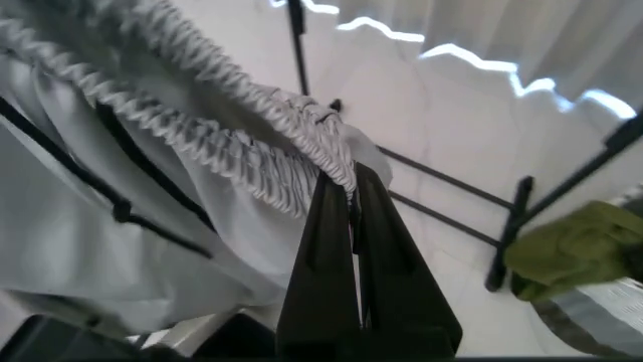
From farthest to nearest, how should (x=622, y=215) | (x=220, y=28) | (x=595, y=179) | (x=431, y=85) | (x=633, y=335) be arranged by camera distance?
(x=220, y=28), (x=431, y=85), (x=595, y=179), (x=633, y=335), (x=622, y=215)

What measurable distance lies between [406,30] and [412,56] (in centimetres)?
12.0

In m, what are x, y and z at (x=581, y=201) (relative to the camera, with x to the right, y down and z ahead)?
(0.835, 0.066, 1.008)

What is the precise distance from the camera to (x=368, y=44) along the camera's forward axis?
1403 millimetres

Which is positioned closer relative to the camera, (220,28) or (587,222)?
(587,222)

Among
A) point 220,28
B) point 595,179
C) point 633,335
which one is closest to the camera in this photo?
point 633,335

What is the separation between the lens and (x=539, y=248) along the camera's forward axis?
1.933 ft

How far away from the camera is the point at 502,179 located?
1072mm

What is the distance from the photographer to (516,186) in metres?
1.053

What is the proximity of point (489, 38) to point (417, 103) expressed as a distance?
354 mm

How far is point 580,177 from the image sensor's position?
67.6 cm

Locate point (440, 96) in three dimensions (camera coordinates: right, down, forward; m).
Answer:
(0.476, -0.330, 1.251)

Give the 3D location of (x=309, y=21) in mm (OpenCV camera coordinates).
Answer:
(-38, -739, 1496)

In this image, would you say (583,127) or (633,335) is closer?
(633,335)

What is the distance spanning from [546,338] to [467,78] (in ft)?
3.050

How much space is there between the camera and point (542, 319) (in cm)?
86.0

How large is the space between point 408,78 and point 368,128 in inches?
11.56

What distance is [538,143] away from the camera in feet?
3.685

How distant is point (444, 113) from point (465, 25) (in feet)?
1.163

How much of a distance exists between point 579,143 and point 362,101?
777mm

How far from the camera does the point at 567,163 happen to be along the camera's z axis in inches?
42.53

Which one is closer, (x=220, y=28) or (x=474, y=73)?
(x=474, y=73)

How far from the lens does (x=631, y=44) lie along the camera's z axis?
37.87 inches
